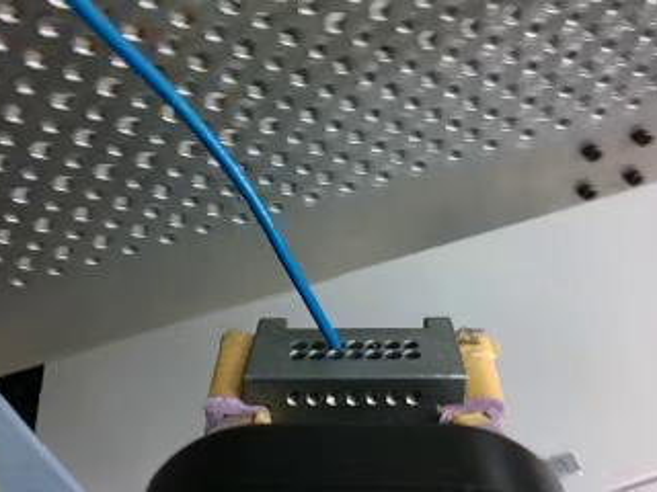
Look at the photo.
- What distance separates the surface at (253, 160) from the surface at (187, 148), in millimeters? Roughly is fine. Digits only.
= 32
- What distance separates the surface at (407, 244) from the desk seen at (487, 93), in millimeters? Roughly is fine. Digits only.
= 103
- What distance separates the surface at (44, 142) from the surface at (534, 85), in millimeters? Roughly is fine. Digits only.
= 235
- What distance separates the surface at (66, 60) from the surface at (31, 347), in millimeters? Roughly is fine. Digits only.
= 184
- Find the distance between the desk seen at (487, 93) and the camera. (Unit: millimeters) Roughly is fine. Digits only.
= 313
- How far does the camera sit from the surface at (534, 85), in millimeters? Roughly is fine. Digits only.
= 313
